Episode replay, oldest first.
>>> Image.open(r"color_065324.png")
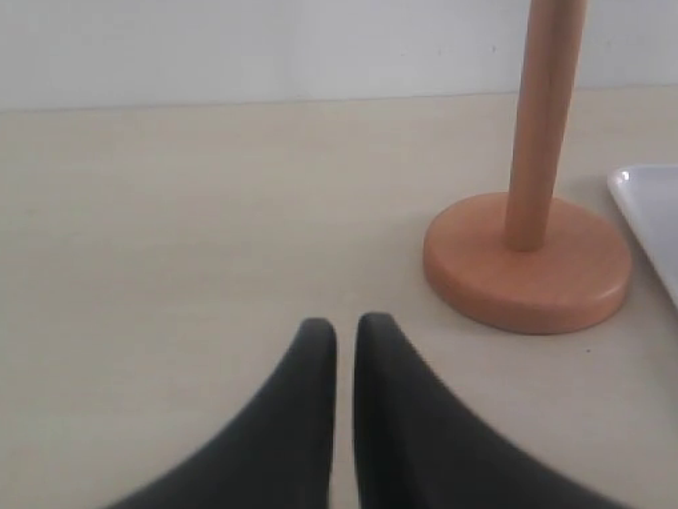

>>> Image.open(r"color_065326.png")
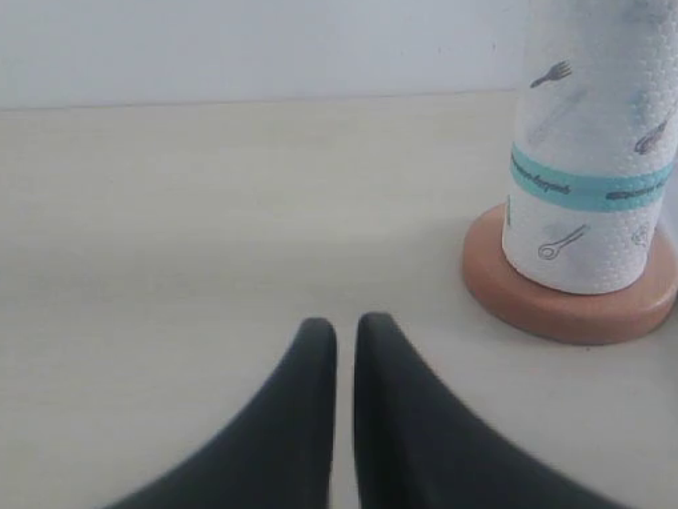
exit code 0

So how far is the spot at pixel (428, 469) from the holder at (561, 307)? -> approx. 319 mm
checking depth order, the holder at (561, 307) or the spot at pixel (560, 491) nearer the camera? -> the spot at pixel (560, 491)
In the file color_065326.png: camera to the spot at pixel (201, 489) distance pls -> approx. 63 mm
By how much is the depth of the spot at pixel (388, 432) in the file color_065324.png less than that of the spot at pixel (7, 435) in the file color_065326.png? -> 258 mm
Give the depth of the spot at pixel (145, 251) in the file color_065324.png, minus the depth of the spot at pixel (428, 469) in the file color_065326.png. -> 393 mm
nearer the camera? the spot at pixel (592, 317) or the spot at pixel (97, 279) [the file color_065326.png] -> the spot at pixel (592, 317)
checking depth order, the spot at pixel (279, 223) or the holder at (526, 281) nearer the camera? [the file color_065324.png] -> the holder at (526, 281)
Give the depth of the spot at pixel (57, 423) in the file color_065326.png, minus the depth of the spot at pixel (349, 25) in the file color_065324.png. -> -275 mm
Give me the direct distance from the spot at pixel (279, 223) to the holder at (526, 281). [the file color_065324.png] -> approx. 187 mm
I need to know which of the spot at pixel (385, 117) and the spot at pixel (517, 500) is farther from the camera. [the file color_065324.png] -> the spot at pixel (385, 117)
